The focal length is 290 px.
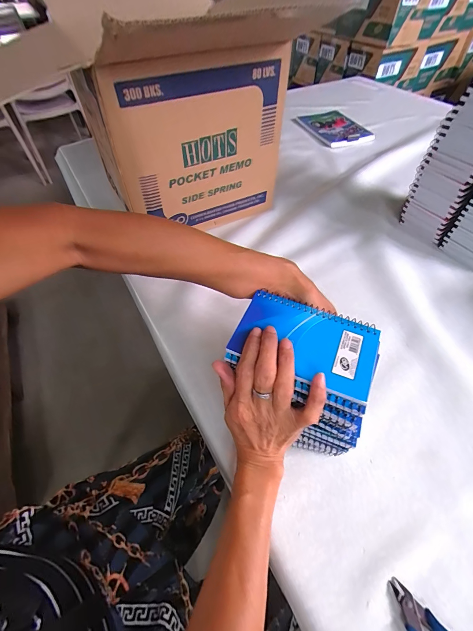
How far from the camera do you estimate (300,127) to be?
0.96 metres

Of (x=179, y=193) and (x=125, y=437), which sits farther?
(x=125, y=437)

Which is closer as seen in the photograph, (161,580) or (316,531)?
(316,531)

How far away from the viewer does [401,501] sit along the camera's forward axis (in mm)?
326

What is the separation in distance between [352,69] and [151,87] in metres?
2.47

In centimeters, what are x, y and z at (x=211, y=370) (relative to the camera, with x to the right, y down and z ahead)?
(-3.6, 7.7, 41.4)

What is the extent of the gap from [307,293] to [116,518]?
1.456 ft

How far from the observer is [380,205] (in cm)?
67.9

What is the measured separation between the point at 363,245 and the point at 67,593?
26.72 inches

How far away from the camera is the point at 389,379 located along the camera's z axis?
417 mm

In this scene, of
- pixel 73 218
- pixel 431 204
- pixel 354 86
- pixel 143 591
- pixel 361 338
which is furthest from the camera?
pixel 354 86

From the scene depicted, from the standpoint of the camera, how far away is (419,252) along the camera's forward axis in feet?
1.92

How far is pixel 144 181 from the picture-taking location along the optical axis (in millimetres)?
480

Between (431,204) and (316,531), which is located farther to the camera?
(431,204)

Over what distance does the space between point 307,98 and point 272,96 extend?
0.82 metres

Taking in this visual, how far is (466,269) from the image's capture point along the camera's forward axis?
56.0 cm

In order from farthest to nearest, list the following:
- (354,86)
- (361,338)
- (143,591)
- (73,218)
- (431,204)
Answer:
1. (354,86)
2. (431,204)
3. (143,591)
4. (361,338)
5. (73,218)

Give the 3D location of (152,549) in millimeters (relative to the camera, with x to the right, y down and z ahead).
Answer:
(-130, 363, 456)

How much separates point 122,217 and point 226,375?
169 millimetres

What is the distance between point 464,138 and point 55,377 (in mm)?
1590

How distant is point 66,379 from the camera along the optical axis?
53.10 inches

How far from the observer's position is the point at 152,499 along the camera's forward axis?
0.50 metres

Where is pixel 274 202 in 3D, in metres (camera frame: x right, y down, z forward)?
(0.089, -0.263, 0.686)
